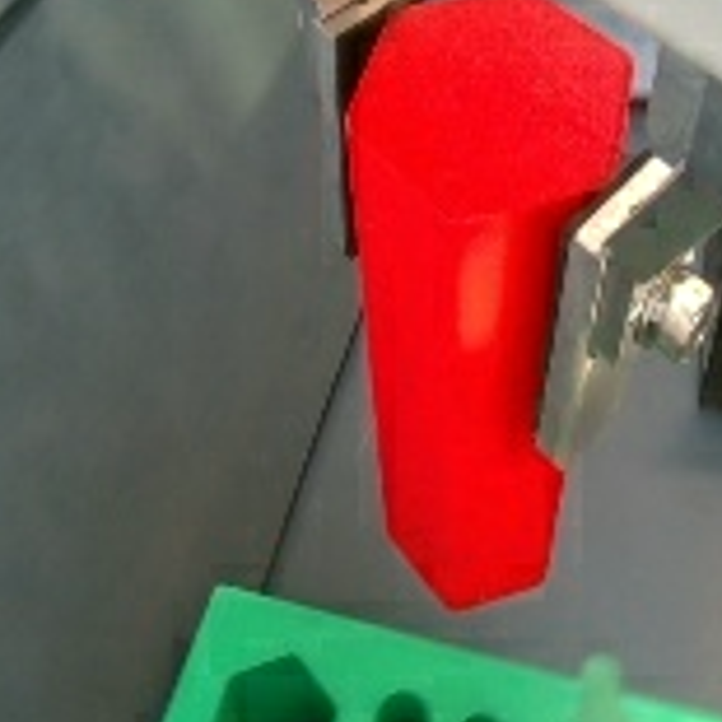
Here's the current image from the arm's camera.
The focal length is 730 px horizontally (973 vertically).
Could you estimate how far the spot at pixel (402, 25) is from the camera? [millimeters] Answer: 135 millimeters
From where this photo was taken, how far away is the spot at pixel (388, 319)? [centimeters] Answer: 14.2 centimeters
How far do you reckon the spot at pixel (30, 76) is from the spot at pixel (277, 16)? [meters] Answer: 0.166 meters
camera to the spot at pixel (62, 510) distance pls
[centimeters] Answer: 31.7 centimeters
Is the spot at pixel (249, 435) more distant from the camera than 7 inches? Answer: yes
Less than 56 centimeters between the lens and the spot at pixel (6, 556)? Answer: yes
